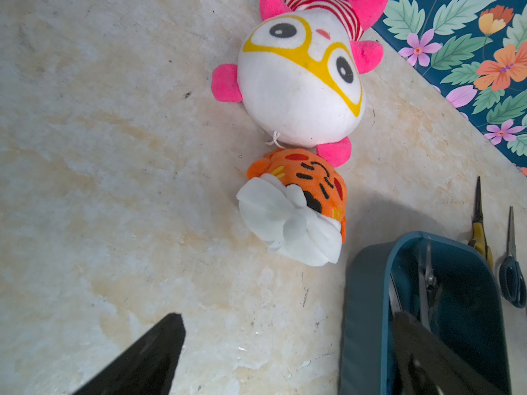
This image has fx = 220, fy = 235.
> Which horizontal and vertical shift centers the end effector on the small orange plush (cm)?
right by 0.2, up by 2.9
> Check whether the orange plush toy sits less than 5.5 centimeters away from the jaw tips.
Nope
> The black scissors at (512, 278): nearer than 30 centimeters to the end effector's fingertips?
Nope
> Distance from the jaw tips to the small orange plush along the approach axis (cm)? Number only.
11.2
